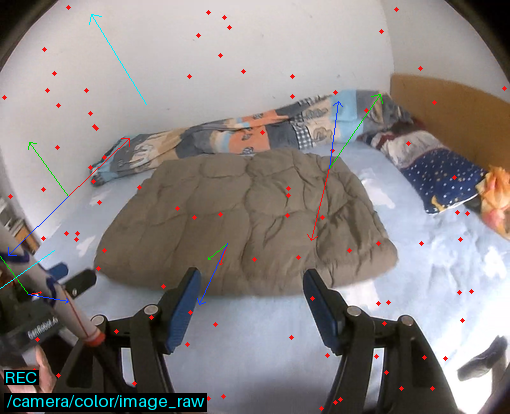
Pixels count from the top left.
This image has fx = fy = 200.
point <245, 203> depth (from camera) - 0.290 meters
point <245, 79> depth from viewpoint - 0.991 meters
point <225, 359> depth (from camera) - 0.204 meters
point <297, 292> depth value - 0.221 meters
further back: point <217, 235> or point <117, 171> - point <117, 171>
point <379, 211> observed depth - 0.370 meters
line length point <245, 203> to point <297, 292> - 0.148 meters
